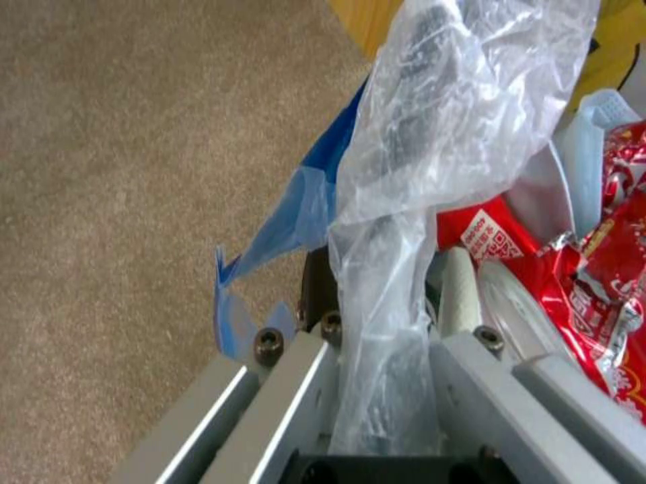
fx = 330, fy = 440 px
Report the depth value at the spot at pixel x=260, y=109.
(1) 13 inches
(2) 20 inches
(2) 20 inches
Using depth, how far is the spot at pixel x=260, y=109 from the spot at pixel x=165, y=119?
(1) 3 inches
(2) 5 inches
(2) 5 inches
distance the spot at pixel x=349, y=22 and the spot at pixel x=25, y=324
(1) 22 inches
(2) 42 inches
(1) 22 inches
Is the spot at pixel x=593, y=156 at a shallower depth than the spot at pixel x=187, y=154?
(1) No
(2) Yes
(2) Yes
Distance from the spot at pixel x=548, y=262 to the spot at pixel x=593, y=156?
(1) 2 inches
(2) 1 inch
(1) 2 inches
